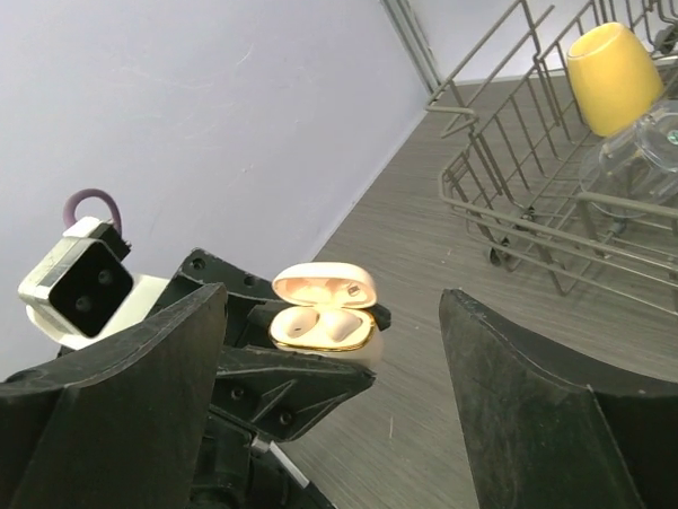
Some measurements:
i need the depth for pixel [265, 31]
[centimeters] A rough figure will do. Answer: 69
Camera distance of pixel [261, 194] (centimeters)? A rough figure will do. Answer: 75
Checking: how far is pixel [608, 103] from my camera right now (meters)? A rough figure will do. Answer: 0.47
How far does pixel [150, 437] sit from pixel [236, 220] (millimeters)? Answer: 662
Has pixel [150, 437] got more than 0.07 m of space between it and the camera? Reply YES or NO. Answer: YES
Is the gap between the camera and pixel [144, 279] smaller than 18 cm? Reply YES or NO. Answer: NO
